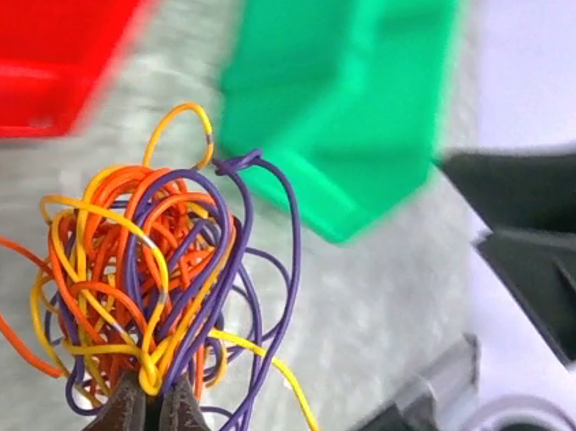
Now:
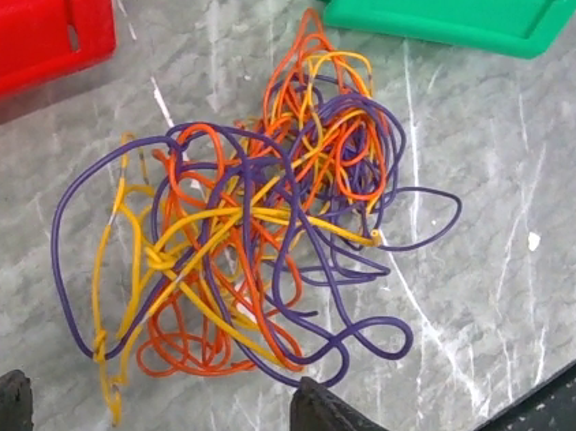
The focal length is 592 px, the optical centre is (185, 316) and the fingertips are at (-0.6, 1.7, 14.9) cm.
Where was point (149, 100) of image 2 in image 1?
[56, 179]
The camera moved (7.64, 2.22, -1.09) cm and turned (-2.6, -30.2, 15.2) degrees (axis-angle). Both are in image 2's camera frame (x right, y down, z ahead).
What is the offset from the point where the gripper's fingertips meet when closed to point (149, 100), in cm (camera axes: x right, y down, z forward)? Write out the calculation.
Same point in image 1: (56, 179)
Lens distortion: small
Without the rotation = (56, 179) rotated by (2.6, 30.2, -15.2) degrees = (336, 146)
Shift in x = 336 - 149 = 187 px
Pixels from centre = 336 - 185 = 151 px
Depth = (focal length * move right - pixels from centre * move ahead) / shift = (592 * 7.64 - 151 * (-1.09)) / 187 = (4522.88 - (-164.59)) / 187 = 4687.47 / 187 = 25.1 cm
Right of the camera = (x - centre x) * depth / focal length = (149 - 185) * 25.1 / 592 = -1.5 cm
Down from the camera = (y - centre y) * depth / focal length = (100 - 316) * 25.1 / 592 = -9.2 cm
Offset = (right, down, depth) - fingertips = (-1.5, -9.2, 25.1) - (-0.6, 1.7, 14.9) = (-0.9, -10.9, 10.2) cm
Between the fingers? no
